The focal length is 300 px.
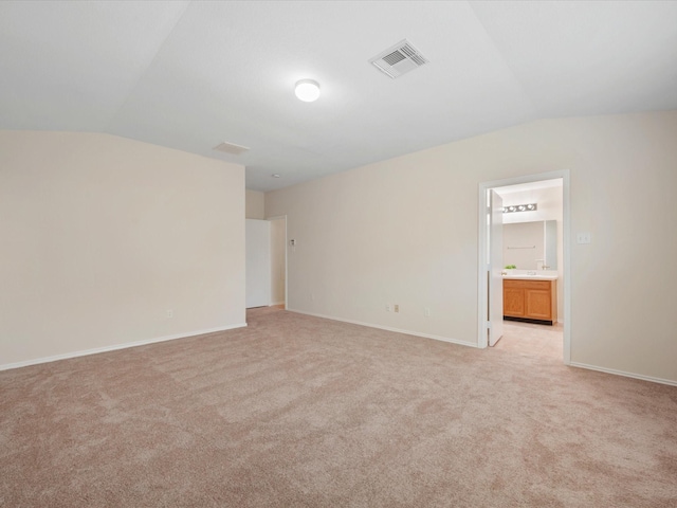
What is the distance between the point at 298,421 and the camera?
2133 mm

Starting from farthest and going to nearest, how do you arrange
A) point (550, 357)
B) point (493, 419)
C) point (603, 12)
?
point (550, 357)
point (493, 419)
point (603, 12)

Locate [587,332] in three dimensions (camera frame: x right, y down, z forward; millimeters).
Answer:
(2567, 812, 3121)

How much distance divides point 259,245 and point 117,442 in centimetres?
519

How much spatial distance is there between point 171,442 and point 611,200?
4261mm

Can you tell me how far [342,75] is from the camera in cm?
247

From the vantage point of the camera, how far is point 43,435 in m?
1.98

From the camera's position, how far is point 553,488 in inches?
60.1

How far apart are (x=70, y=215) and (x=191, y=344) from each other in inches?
82.7

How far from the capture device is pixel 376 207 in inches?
195

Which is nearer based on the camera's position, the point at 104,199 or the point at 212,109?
the point at 212,109

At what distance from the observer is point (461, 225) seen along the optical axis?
3988 millimetres

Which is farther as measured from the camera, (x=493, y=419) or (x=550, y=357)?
(x=550, y=357)

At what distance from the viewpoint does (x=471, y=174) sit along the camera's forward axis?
12.8ft

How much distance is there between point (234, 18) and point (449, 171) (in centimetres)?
311

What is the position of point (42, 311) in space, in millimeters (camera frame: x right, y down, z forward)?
(-3310, 645, 3391)

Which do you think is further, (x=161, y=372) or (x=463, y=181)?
(x=463, y=181)

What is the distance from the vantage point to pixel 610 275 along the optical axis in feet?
9.78

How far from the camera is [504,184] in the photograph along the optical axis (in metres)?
3.64

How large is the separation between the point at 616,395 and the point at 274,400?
284cm

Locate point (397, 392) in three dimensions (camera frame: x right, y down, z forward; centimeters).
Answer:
(50, 118, 260)

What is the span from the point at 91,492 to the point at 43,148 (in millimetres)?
3693

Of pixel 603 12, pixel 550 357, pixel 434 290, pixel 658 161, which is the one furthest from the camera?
pixel 434 290
